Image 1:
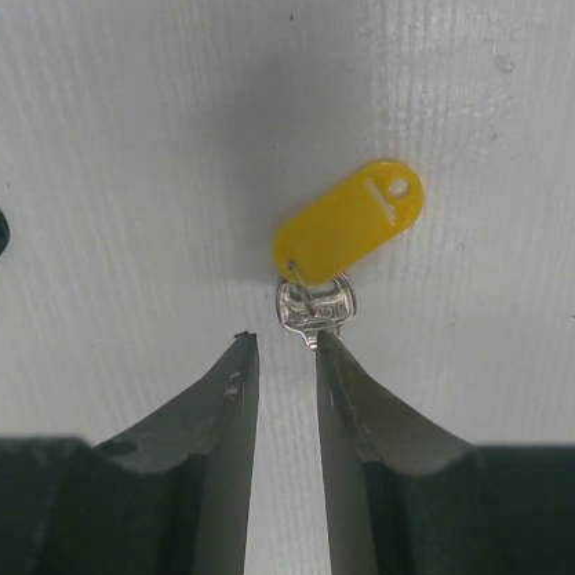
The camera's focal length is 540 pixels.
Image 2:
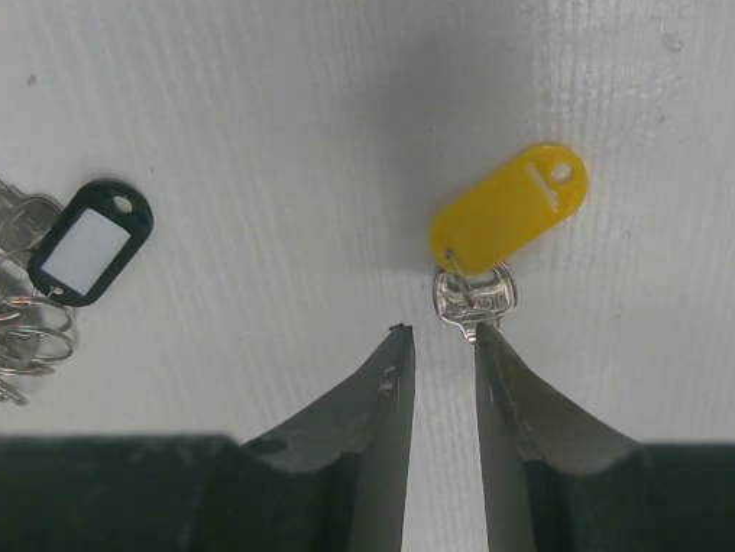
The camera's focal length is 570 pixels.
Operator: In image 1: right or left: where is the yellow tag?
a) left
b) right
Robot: b)
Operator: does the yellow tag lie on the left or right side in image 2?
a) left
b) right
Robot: b)
